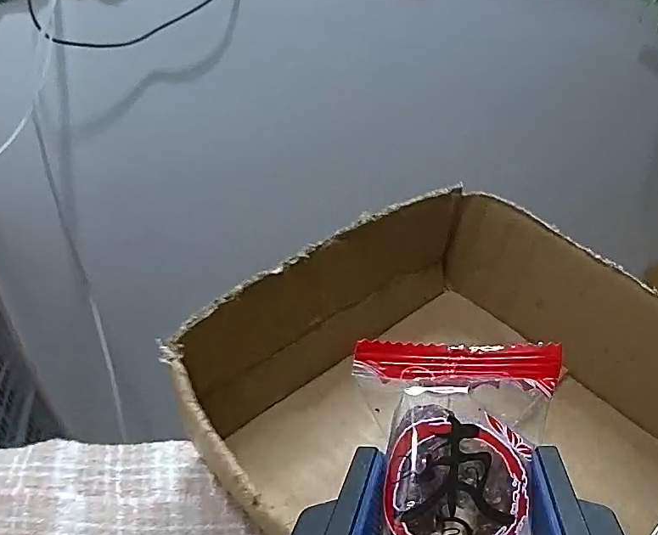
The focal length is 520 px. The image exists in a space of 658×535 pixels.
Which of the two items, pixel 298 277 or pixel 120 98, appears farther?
pixel 120 98

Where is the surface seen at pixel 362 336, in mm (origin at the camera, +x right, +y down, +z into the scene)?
(15, 32, 238)

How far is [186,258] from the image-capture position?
618 millimetres

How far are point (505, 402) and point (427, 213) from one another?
0.130 m

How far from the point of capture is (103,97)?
490mm

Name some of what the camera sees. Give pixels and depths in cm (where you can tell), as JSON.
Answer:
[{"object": "clear red-edged date snack packet", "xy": [455, 443]}, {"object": "open cardboard box", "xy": [315, 307], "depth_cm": 21.3}]

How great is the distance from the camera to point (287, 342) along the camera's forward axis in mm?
210

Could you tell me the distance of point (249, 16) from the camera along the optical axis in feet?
1.517

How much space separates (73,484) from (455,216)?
211 millimetres

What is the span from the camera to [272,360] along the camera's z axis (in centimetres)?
20.7

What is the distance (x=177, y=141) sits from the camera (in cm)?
53.2

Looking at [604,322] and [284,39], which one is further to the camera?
[284,39]

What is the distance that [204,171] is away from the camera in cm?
55.6

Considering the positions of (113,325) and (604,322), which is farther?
(113,325)

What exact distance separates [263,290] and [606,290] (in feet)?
0.481

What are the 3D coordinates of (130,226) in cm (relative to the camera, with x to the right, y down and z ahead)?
(-23.6, -5.2, 58.3)

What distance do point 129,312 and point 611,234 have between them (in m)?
0.680

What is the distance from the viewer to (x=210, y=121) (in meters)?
0.524
